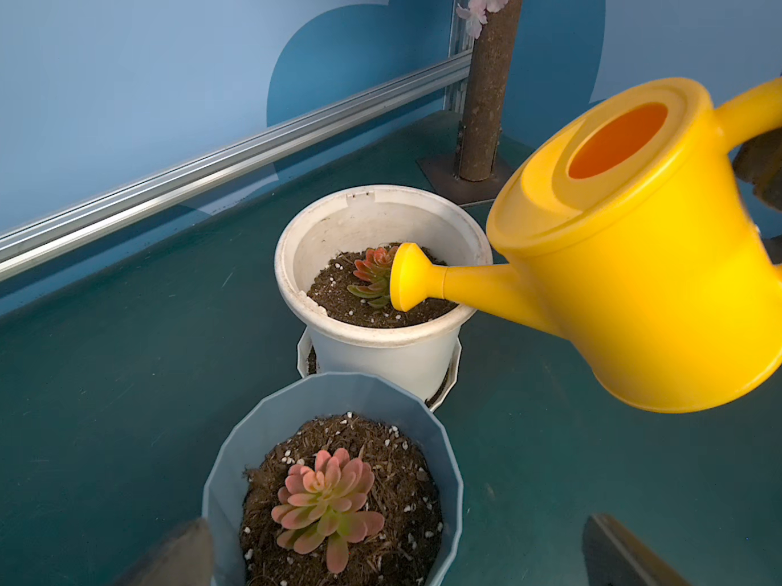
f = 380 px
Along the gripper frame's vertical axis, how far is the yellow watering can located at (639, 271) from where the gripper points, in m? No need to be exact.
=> up: 0.03
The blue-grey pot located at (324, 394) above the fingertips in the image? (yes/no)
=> Yes
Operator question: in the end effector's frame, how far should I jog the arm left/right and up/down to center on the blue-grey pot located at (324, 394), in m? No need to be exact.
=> left: 0.05, down: 0.08
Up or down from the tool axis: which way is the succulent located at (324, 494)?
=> down
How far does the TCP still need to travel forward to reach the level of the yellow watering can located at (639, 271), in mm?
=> 76
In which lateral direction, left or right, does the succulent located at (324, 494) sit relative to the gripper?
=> left
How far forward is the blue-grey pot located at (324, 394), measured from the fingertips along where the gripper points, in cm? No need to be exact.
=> 14
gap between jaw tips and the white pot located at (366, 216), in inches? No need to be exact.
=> 11
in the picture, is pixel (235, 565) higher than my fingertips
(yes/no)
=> No
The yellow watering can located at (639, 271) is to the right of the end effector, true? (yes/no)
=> Yes
